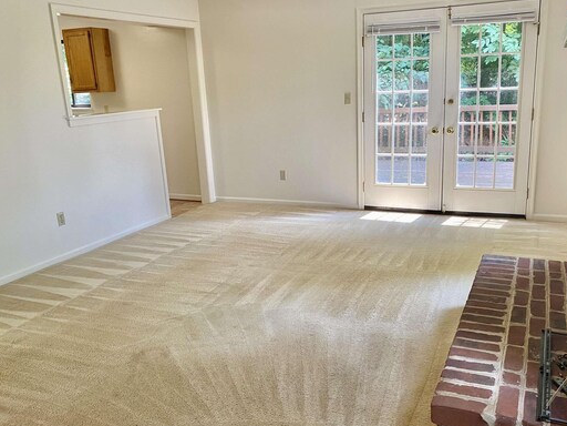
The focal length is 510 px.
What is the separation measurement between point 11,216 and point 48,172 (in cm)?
48

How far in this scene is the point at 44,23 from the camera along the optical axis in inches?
162

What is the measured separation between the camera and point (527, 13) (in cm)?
444

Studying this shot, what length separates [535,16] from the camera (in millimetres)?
4418

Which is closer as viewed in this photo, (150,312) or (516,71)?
(150,312)

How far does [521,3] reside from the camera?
14.6 ft

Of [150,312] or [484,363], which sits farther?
[150,312]

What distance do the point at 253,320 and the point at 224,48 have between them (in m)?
3.79

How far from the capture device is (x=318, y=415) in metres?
2.10

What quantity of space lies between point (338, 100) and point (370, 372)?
11.7ft

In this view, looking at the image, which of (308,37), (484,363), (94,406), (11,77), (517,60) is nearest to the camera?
(484,363)

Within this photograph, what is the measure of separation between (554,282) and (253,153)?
398 cm

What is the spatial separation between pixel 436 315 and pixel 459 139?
2.52 m

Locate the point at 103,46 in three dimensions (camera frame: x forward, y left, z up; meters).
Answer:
(6.25, 2.16, 2.00)

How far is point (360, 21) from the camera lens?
5109 millimetres

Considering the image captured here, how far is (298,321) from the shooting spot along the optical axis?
9.74 feet

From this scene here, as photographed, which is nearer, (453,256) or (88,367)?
(88,367)

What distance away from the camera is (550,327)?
2149mm

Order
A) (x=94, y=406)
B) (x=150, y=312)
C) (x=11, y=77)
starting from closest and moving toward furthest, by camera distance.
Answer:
1. (x=94, y=406)
2. (x=150, y=312)
3. (x=11, y=77)

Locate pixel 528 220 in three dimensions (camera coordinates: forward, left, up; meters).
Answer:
(4.81, -2.36, -0.07)

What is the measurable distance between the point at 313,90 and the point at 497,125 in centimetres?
191

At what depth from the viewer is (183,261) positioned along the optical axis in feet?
13.7

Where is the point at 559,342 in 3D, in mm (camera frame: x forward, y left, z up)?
(2026, -1131, -528)
